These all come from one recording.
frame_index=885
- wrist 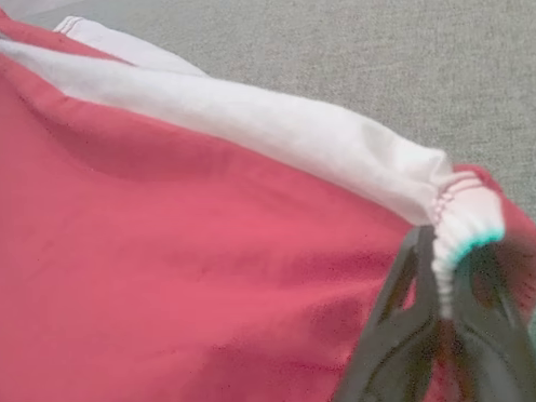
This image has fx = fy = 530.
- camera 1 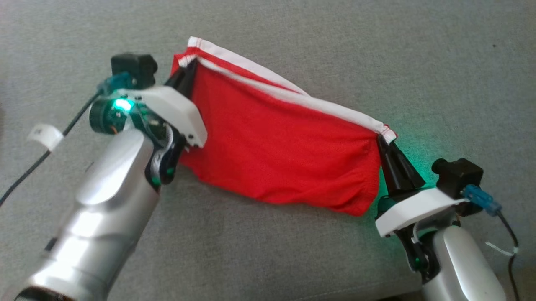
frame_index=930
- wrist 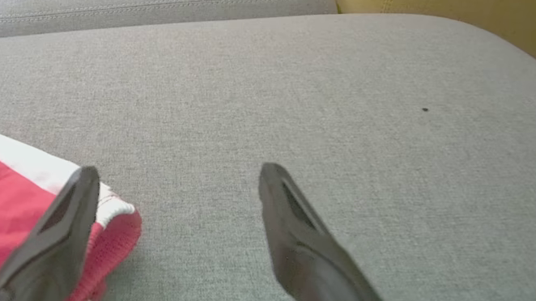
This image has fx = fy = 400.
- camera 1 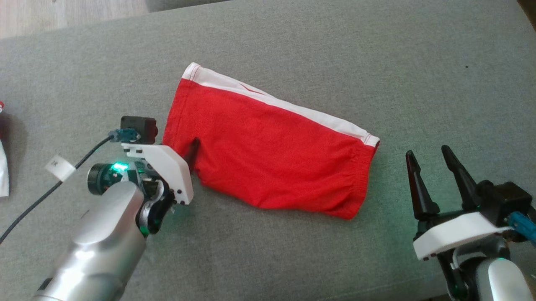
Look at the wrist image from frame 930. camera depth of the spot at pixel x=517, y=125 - 319 mm
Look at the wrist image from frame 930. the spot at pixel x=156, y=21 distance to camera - 538 mm
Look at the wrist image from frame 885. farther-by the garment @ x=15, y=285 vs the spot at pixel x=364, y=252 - 57 mm
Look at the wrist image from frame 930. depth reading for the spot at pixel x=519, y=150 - 298 mm
